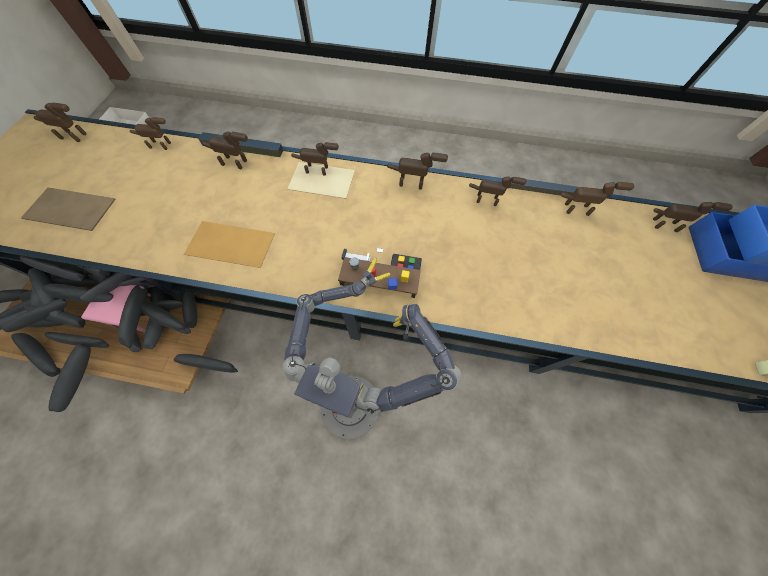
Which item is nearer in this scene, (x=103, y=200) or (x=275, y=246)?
(x=275, y=246)

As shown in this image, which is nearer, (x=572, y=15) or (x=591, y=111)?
(x=572, y=15)

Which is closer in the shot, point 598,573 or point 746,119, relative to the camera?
point 598,573

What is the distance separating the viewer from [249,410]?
8.855 ft

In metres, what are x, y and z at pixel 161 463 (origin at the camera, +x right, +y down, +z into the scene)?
(-1.907, 1.504, 2.513)

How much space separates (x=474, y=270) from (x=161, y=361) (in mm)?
2930

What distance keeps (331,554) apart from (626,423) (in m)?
2.80

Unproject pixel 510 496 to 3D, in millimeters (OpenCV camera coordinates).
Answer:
(1057, 1742, 2450)

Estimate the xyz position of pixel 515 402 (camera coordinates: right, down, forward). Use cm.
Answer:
(123.9, 107.9, 276.2)

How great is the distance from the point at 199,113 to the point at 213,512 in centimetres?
510.6

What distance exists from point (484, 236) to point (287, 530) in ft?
9.43

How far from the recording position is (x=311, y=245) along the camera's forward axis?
7.970 ft

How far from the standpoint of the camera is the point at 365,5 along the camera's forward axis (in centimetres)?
313.4

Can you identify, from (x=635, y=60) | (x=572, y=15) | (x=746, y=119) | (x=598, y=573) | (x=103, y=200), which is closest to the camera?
(x=598, y=573)

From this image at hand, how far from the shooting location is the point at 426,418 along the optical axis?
106.00 inches

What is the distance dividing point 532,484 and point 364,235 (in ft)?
8.36

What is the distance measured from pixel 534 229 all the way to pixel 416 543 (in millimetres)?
2735

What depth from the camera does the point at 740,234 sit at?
224.4 centimetres

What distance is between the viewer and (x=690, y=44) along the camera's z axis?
9.652ft

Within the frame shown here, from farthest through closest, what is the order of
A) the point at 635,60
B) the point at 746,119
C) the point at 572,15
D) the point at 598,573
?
1. the point at 746,119
2. the point at 635,60
3. the point at 572,15
4. the point at 598,573

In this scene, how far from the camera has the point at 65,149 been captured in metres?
2.85

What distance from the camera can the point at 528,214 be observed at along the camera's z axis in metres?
2.60

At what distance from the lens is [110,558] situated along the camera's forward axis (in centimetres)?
224.5
